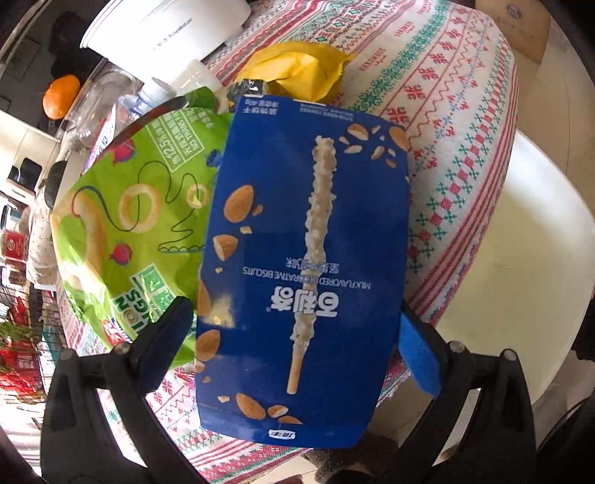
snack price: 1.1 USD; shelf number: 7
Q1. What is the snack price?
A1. 1.1 USD

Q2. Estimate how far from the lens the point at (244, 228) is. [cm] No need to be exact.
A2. 9

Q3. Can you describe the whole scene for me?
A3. A blue biscuit box with a picture of a coated stick and almonds is in front of a dark gripper, next to a green snack bag. Behind them are a yellow package and a white tub on a table with a red, green and white patterned cloth. A white seat-like surface is on the right, and a cluttered area with an orange fruit is on the left.

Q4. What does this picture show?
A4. It shows a gripper at a blue box of biscuits, with a green snack bag and other items on a patterned tablecloth.

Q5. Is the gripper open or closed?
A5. The gripper is open, with its two jaws spread apart.

